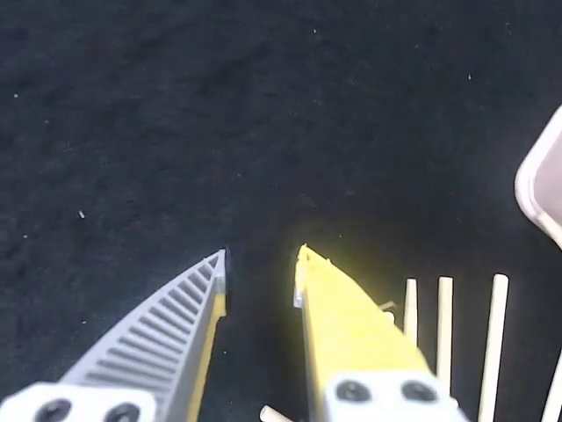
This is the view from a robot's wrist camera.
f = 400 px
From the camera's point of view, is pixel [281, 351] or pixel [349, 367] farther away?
Pixel [281, 351]
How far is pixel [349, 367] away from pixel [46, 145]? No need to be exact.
Approximately 148 mm
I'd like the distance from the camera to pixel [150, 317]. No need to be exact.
Approximately 99 mm
